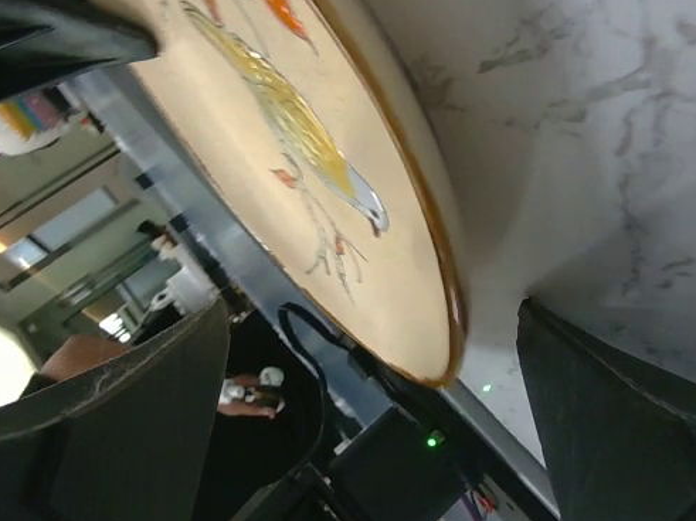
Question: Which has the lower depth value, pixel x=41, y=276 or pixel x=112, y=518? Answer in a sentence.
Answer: When pixel x=41, y=276 and pixel x=112, y=518 are compared by distance to the camera, the closer is pixel x=112, y=518.

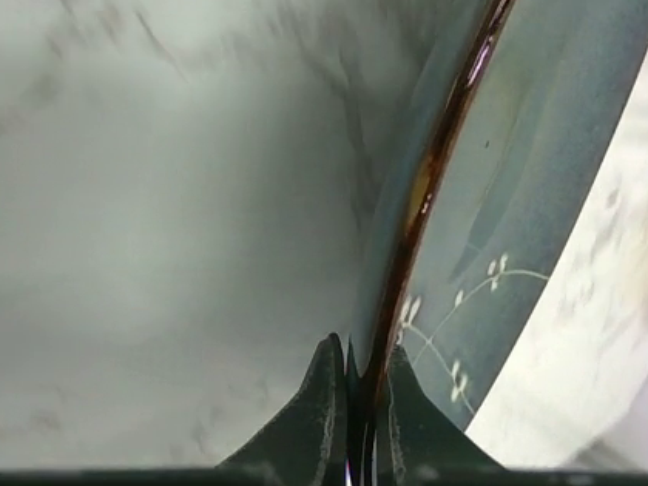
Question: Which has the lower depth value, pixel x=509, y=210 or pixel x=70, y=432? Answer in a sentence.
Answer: When pixel x=509, y=210 and pixel x=70, y=432 are compared by distance to the camera, the closer is pixel x=70, y=432.

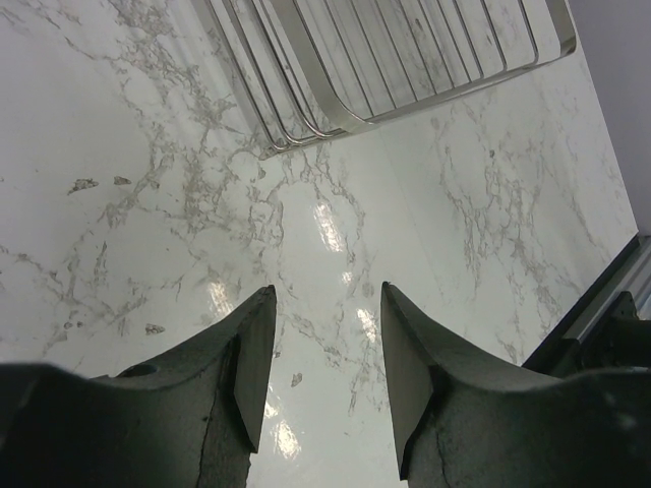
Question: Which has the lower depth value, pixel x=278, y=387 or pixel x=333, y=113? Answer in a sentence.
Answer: When pixel x=278, y=387 and pixel x=333, y=113 are compared by distance to the camera, the closer is pixel x=333, y=113.

